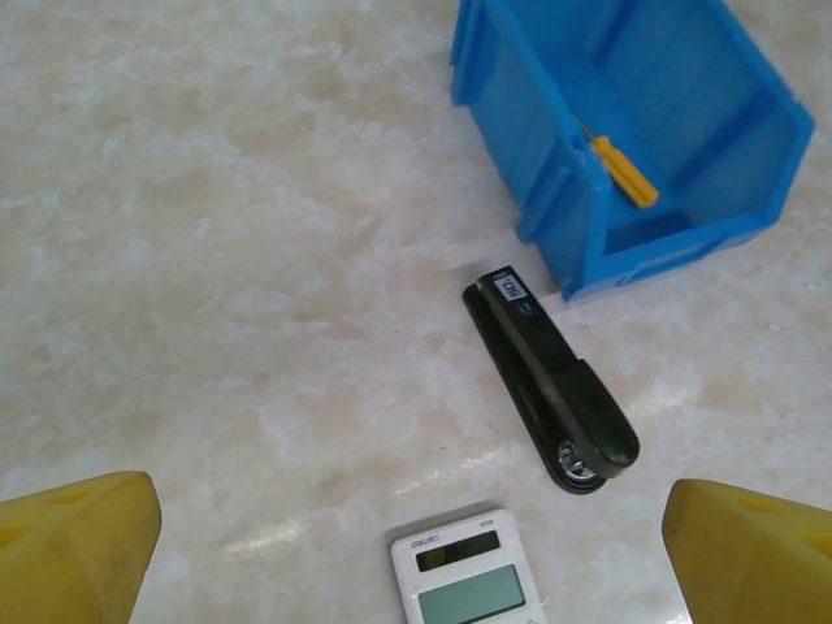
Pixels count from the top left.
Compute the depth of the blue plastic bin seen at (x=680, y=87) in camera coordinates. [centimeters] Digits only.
37.7
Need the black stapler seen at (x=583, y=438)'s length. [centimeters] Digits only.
14.4
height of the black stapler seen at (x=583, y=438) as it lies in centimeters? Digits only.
6.4
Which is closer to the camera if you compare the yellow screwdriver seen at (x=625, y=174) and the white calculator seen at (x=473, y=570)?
white calculator
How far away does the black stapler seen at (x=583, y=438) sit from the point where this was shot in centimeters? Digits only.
28.7
